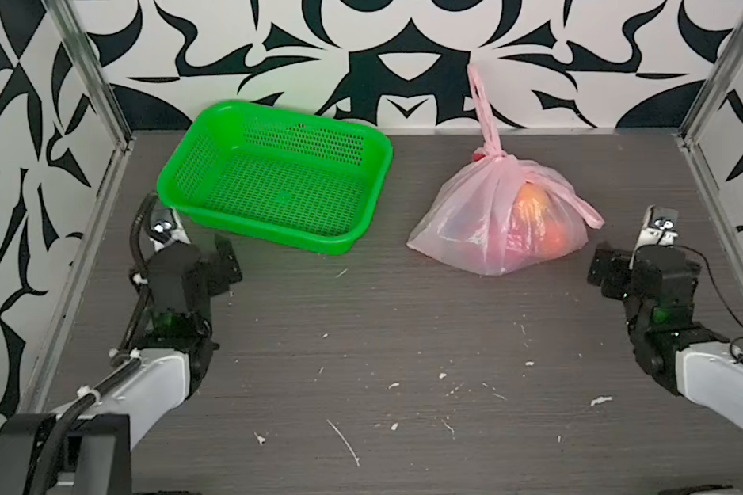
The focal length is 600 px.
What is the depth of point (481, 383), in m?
0.909
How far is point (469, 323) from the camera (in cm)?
96.9
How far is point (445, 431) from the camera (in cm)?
86.4
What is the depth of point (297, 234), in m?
0.978
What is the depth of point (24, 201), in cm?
96.3
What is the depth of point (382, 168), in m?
1.059
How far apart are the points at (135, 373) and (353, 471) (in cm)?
39.0
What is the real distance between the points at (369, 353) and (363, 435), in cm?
12.6
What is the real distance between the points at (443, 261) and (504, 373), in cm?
21.5
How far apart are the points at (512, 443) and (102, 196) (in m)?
0.900
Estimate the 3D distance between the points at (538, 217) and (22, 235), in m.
0.827
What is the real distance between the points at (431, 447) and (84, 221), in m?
0.784
